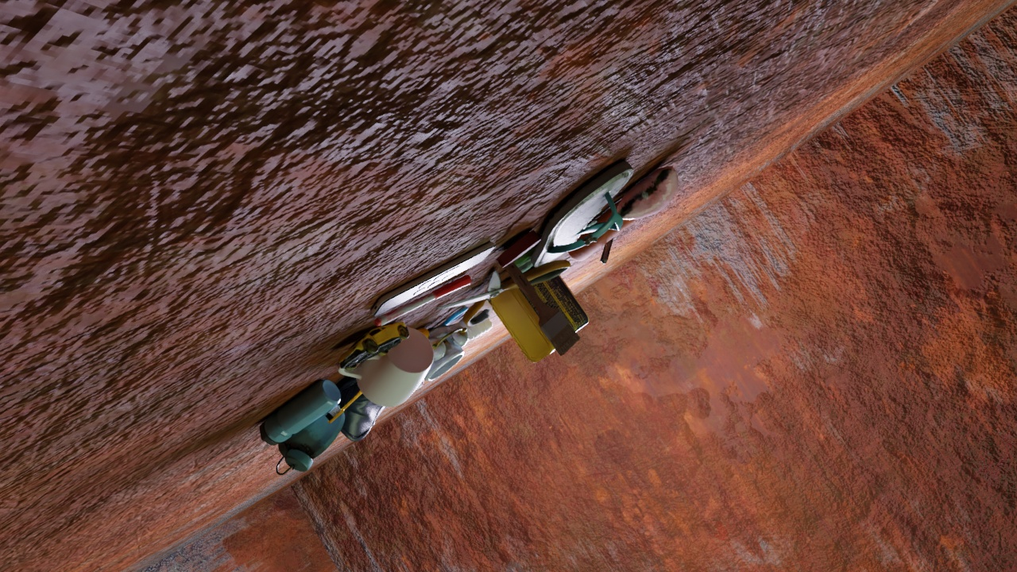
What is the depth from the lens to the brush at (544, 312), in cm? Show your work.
Edges: (510, 263), (570, 349)
True span across the view ≈ 13.2 cm
Span in the image = √((570 − 510)² + (349 − 263)²) = 105 px
Focal length ≈ 730 px
Depth = focal length × true span / span in the image = 730 × 13.2 / 105 = 91.8 cm
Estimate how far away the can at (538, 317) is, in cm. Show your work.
Edges: (506, 267), (538, 361)
True span across the view ≈ 16.2 cm
Span in the image = √((538 − 506)² + (361 − 267)²) = 99 px
Depth = focal length × true span / span in the image = 730 × 16.2 / 99 = 119.5 cm
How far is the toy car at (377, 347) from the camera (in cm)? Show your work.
Edges: (339, 363), (409, 329)
True span across the view ≈ 9.0 cm
Span in the image = √((409 − 339)² + (363 − 329)²) = 78 px
Depth = focal length × true span / span in the image = 730 × 9.0 / 78 = 84.2 cm
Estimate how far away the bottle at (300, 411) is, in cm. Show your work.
Edges: (262, 439), (337, 387)
True span across the view ≈ 12.2 cm
Span in the image = √((337 − 262)² + (439 − 387)²) = 91 px
Depth = focal length × true span / span in the image = 730 × 12.2 / 91 = 97.9 cm
